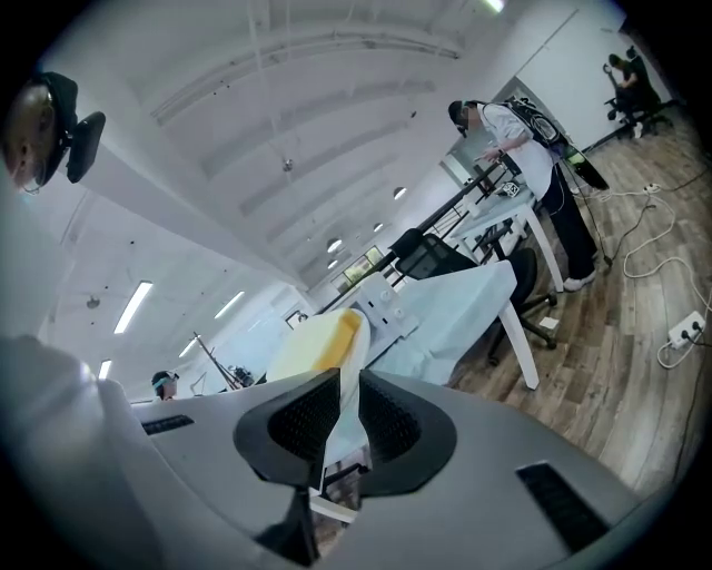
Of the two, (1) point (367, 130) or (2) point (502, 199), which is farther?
(1) point (367, 130)

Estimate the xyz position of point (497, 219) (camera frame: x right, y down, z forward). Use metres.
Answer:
(0.943, -0.425, 0.864)

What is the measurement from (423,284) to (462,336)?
517 mm

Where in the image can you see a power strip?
(681,328)

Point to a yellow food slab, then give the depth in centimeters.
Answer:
[306, 346], 15.3 centimeters

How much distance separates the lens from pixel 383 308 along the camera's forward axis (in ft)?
1.844

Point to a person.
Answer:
(523, 146)

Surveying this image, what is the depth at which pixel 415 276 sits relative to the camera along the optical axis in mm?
1216

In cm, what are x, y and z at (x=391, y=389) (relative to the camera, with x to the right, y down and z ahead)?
(1.9, 5.2, 7.6)

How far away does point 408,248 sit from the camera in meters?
1.288

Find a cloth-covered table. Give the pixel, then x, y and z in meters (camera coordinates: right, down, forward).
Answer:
(466, 302), at (0.357, 0.055, 0.473)

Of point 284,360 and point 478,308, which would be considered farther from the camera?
point 478,308

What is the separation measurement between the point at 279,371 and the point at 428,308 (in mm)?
607

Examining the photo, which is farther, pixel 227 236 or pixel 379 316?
pixel 227 236

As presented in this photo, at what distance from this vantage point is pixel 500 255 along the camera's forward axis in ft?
3.262

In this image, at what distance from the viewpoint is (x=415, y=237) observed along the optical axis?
130.1 cm

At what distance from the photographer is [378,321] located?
0.582 meters

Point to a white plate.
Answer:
(356,344)

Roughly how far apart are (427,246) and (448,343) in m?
1.042

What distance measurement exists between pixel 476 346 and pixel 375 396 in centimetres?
144.4

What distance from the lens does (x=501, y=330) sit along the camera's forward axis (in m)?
0.886

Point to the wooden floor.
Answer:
[602, 390]

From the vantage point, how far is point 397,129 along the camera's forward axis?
306.4 cm
